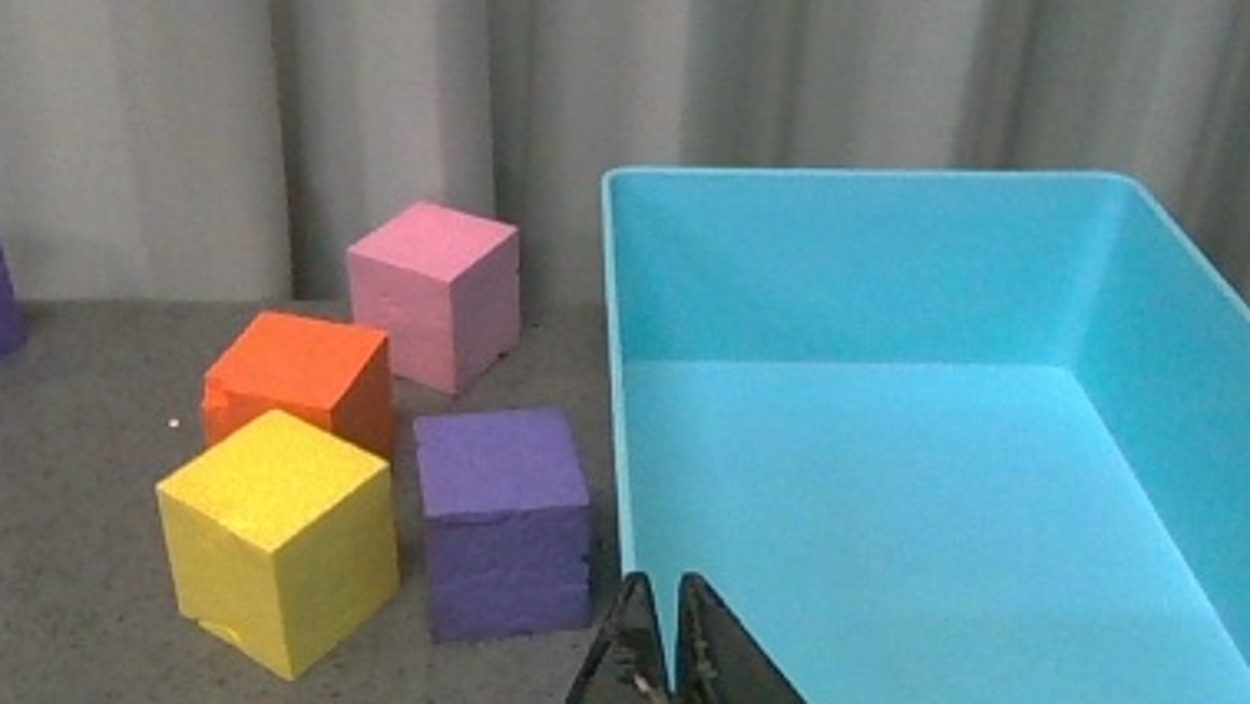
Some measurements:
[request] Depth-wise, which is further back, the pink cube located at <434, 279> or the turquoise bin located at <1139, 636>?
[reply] The pink cube is farther.
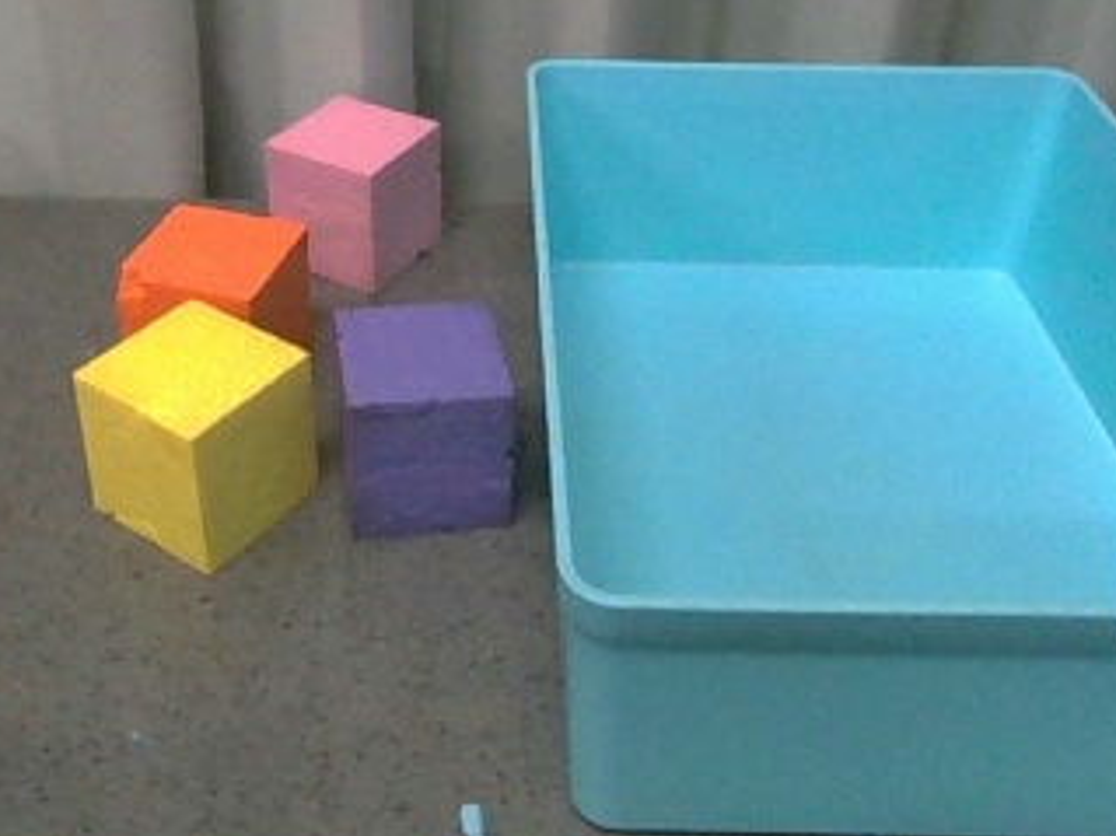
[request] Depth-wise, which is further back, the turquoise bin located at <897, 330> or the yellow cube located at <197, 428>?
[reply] The turquoise bin is farther.
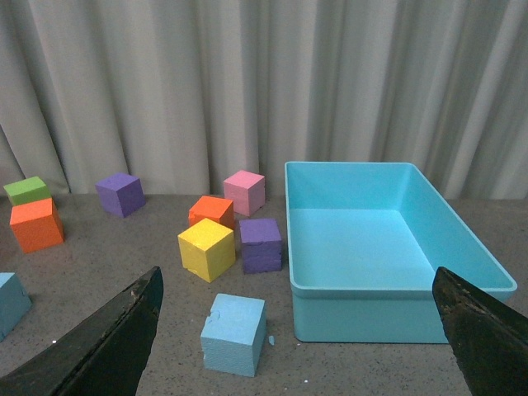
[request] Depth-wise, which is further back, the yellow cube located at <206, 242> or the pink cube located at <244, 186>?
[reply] The pink cube is farther.
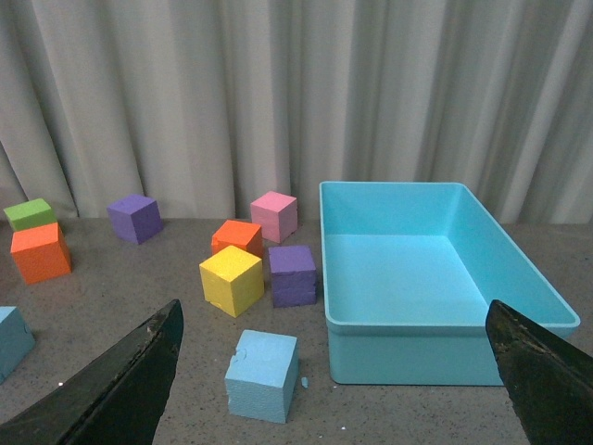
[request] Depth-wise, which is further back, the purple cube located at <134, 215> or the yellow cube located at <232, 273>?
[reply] The purple cube is farther.
